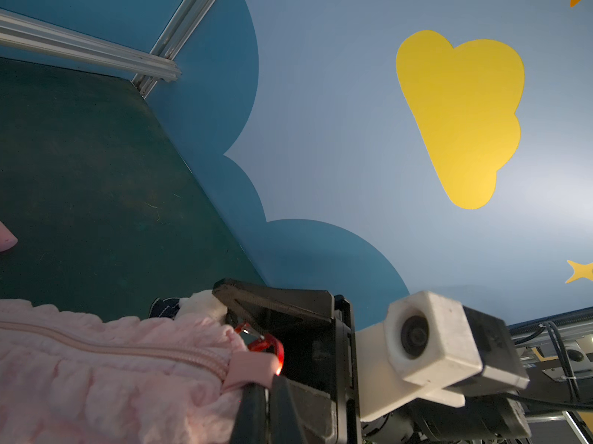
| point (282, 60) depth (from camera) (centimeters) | 57.1 |
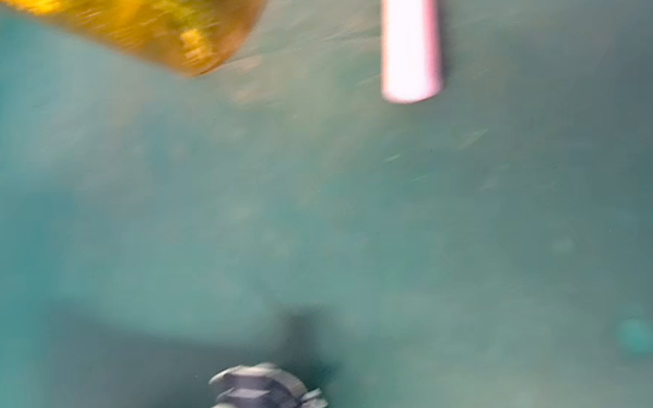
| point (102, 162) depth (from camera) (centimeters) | 47.2 |
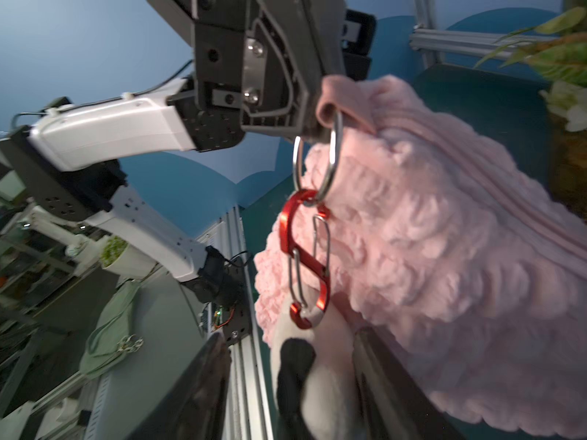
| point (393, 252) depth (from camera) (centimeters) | 8.7 |
